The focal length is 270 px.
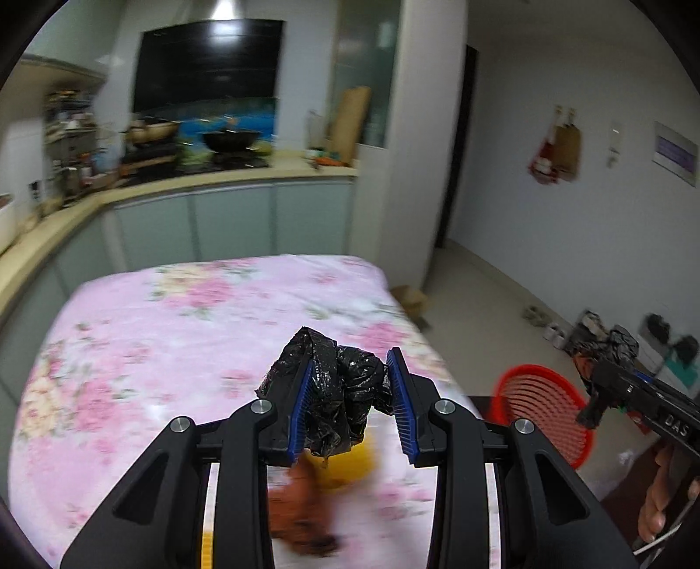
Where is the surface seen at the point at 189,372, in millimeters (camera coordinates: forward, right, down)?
(285, -200, 102)

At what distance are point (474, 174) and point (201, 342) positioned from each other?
243.4cm

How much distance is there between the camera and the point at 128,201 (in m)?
0.788

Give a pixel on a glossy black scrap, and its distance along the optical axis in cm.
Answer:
(339, 396), 9.5 cm

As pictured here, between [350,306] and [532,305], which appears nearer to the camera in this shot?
[350,306]

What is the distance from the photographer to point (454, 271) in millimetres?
2112

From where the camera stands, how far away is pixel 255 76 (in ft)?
3.439

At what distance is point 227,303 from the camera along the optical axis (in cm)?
40.1

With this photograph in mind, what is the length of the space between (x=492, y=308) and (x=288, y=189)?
59.99 inches

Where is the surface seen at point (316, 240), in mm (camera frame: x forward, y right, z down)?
(1296, -161, -248)

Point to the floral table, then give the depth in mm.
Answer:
(131, 350), 284 mm

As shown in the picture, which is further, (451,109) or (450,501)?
(451,109)

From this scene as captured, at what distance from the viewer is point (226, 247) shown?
3.645 feet

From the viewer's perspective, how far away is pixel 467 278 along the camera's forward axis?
6.690ft

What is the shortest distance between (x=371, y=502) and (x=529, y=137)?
2290 millimetres

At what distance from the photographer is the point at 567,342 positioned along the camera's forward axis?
1.338 meters

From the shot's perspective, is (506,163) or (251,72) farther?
(506,163)

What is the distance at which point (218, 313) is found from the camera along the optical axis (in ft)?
1.244

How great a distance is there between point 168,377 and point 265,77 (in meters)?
1.520
